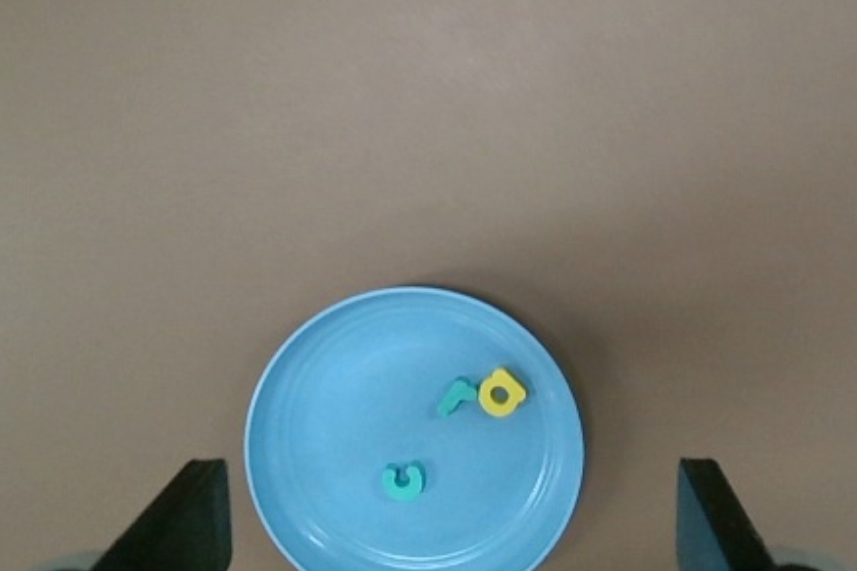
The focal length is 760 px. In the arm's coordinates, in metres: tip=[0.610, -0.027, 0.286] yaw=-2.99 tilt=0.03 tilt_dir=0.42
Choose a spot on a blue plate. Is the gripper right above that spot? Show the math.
Blue plate: pixel (348, 395)
Spot straight below the gripper: (501, 244)
Gap right in the image ≈ -0.094 m
Gap up in the image ≈ -0.089 m
Image right, in the arm's axes = (cos(yaw), sin(yaw)) = (cos(-2.99), sin(-2.99)) = (-0.989, -0.151)
Image up, in the arm's axes = (-sin(yaw), cos(yaw)) = (0.151, -0.989)
Move = gap right × image right + gap up × image up = -0.094 × (-0.989, -0.151) + (-0.089) × (0.151, -0.989) = (0.080, 0.102) m
Target = tip + move = (0.610, -0.027) + (0.080, 0.102) = (0.690, 0.075) m
Distance to move = √(0.080² + 0.102²) = 0.130 m
Lined up (within 0.02 m)? 0.130 ≥ 0.02, so no
